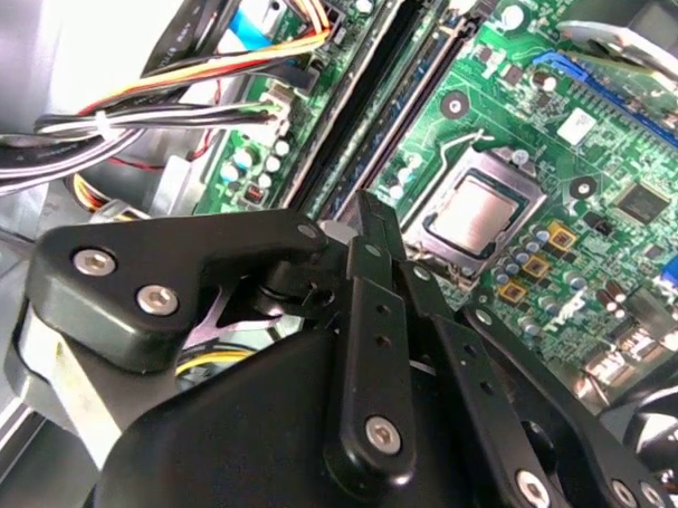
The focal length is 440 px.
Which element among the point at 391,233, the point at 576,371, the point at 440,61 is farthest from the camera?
the point at 576,371

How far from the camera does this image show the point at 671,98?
123 mm

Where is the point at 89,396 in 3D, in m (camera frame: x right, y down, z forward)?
(-0.038, 0.022, 0.068)

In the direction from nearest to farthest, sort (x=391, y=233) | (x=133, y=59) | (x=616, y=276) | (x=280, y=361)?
(x=280, y=361)
(x=391, y=233)
(x=133, y=59)
(x=616, y=276)

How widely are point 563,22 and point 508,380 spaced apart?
0.121 m

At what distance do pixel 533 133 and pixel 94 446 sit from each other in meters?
0.197

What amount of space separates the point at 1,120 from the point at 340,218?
0.575 ft

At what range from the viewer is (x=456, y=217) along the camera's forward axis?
212mm

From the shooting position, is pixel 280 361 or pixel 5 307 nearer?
pixel 280 361

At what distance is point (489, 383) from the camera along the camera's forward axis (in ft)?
0.293

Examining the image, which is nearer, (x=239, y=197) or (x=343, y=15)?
(x=343, y=15)

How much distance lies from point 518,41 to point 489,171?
0.177 ft

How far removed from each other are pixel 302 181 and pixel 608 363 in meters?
0.206

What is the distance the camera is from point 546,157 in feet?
0.660

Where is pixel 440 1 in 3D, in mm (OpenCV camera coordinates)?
(39, -96, 165)

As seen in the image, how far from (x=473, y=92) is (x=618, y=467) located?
149 mm

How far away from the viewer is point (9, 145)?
0.140 metres

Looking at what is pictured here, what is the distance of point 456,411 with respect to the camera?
0.083 m

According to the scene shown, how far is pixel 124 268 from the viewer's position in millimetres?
76

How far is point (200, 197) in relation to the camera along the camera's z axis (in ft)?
0.742

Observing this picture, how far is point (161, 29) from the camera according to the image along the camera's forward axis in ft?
0.431

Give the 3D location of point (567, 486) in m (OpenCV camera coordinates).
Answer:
(0.046, 0.047, 0.089)

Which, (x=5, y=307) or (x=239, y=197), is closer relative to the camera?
(x=5, y=307)
